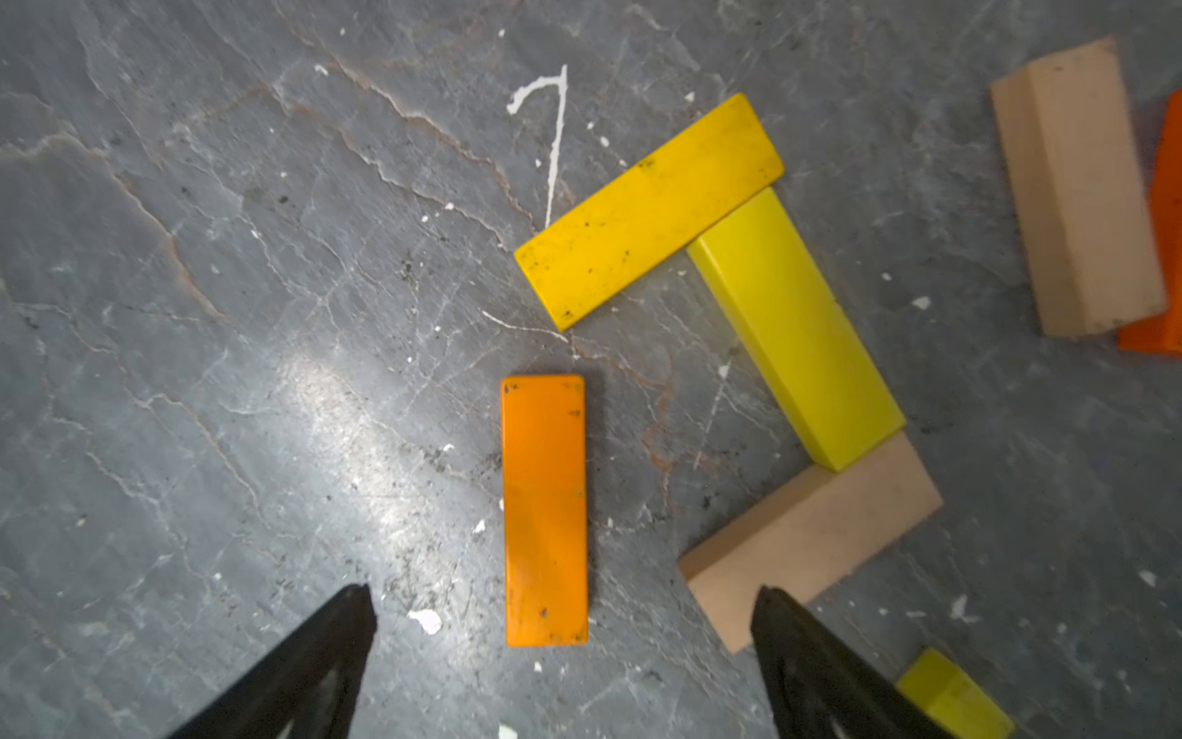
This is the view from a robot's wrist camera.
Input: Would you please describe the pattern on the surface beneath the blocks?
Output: The surface is grey with thin white and brownish veins, much like marble, along with scattered white specks.
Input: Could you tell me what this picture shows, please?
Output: The picture shows a downward view of colored and tan rectangular blocks scattered on a grey veined surface, with the dark tips of a gripper at the bottom.
Input: Is the orange block at <543, 512>'s width bigger than 60 millimeters?
Output: No.
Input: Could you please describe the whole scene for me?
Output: Several rectangular blocks in orange, yellow, lime-yellow and tan lie on a dark grey, marble-like surface. Some of the blocks touch each other, while one orange block lies on its own near the middle. Two dark, blurry gripper fingers reach in from the bottom edge.
Input: What's the spatial distance between the lime block at <793, 332> and the yellow block at <647, 212>? In millimeters, please. Reply in plain English.
Output: They're about 61 millimeters apart.
Input: The orange block at <543, 512> to the tan block at <812, 537>, how far? In millimeters, please. Reply in plain English.
Output: Looks like 92 millimeters.
Input: What gripper opening do I need for the yellow block at <647, 212>? In millimeters, please. Reply in plain English.
Output: Something like 29 millimeters.
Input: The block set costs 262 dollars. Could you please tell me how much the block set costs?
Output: The block set costs 262 dollars.
